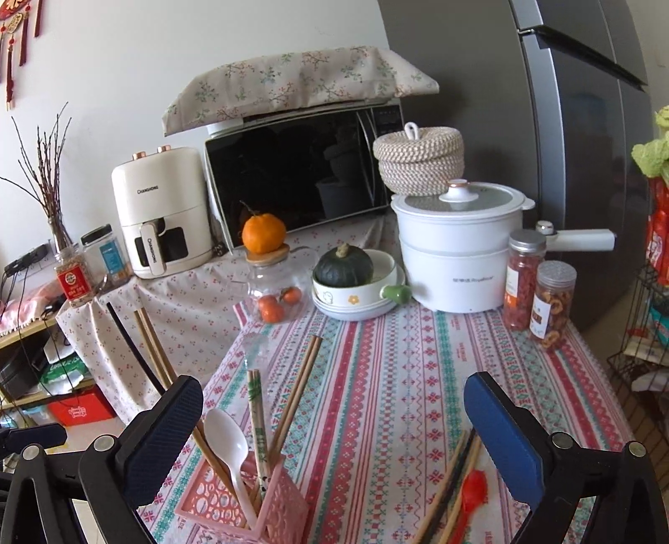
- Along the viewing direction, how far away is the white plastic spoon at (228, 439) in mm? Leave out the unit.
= 216
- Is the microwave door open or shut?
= The microwave door is shut.
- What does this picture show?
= A two-jawed gripper reaches over a table with a patterned cloth that holds utensils, jars, bowls and a white electric cooker, with a microwave, an air fryer and a fridge behind.
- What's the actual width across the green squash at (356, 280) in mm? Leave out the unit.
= 102
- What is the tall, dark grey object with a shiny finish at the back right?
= It is a refrigerator.
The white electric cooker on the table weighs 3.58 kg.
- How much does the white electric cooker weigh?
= The white electric cooker weighs 3.58 kg.
